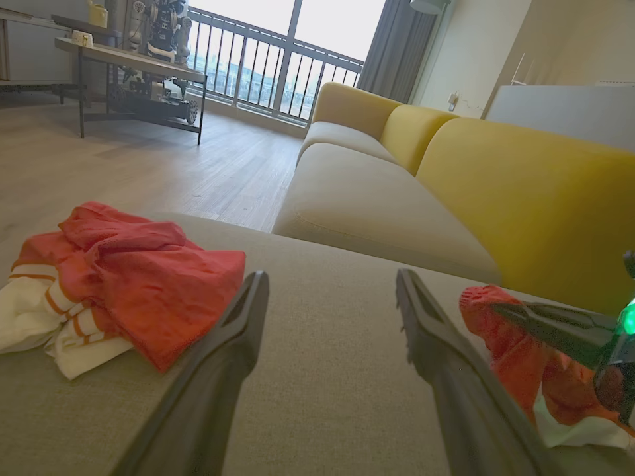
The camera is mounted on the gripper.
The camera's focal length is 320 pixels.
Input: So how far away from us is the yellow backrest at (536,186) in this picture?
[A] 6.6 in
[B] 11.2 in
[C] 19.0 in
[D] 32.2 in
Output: [D]
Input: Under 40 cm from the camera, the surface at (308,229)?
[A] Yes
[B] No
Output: [B]
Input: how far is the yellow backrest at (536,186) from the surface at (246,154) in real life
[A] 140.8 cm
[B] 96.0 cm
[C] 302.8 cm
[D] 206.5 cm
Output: [D]
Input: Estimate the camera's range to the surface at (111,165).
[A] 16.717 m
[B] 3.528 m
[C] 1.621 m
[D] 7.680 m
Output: [C]
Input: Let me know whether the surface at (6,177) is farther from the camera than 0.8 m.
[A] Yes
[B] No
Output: [A]
